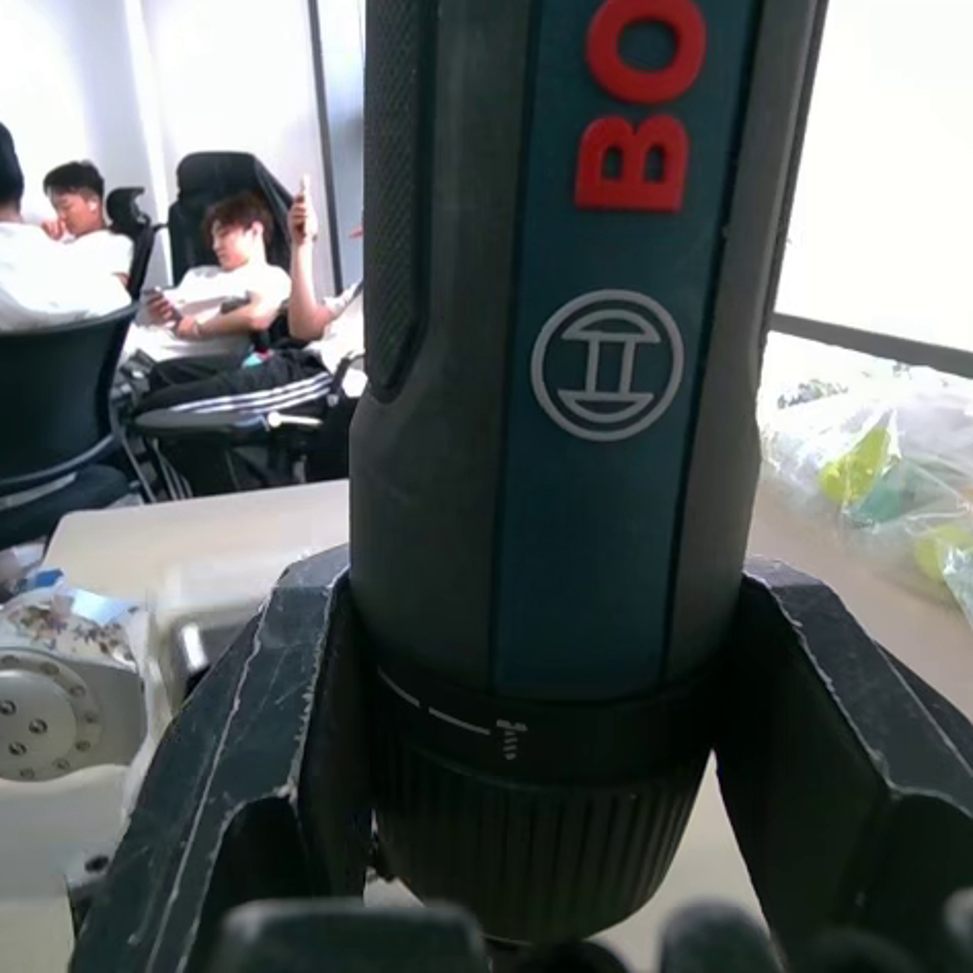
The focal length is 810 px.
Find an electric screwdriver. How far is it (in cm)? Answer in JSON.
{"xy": [584, 150], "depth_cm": 5.7}
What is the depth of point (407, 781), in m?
0.079
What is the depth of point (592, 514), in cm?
6.4
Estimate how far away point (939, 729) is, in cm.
6.0
